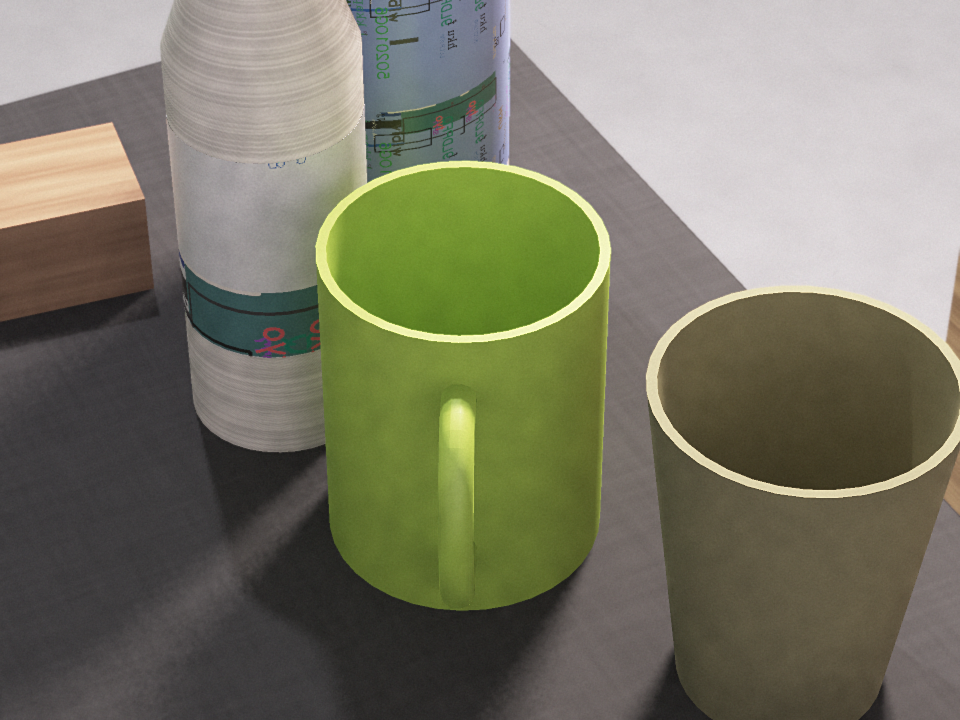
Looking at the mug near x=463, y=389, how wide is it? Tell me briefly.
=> I'd estimate 8.3 cm.
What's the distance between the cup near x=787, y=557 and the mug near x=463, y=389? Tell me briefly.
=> Straight line: 10.4 cm.
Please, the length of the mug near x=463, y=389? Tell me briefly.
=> Roughly 13.7 cm.
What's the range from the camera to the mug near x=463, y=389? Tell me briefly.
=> Maybe 73.3 cm.
